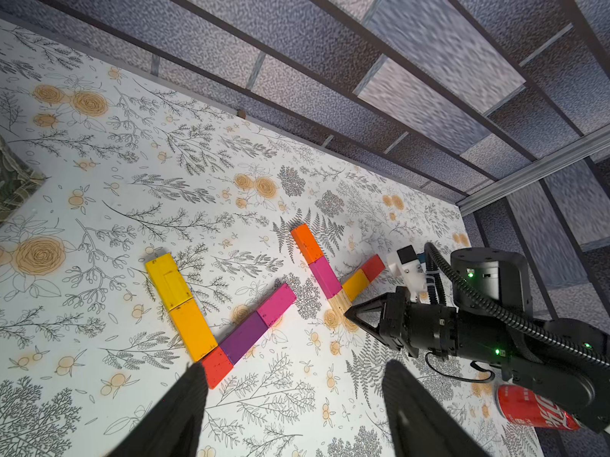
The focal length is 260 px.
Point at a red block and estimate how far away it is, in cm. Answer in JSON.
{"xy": [217, 366], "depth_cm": 29.0}
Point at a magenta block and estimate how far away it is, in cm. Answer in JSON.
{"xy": [277, 302], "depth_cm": 35.8}
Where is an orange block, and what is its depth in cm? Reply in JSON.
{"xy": [307, 243], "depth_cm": 42.5}
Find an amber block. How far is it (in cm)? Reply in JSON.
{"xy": [192, 330], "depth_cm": 29.1}
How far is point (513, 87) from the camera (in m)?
0.51
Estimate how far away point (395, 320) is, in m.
0.33
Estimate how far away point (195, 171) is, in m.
0.39
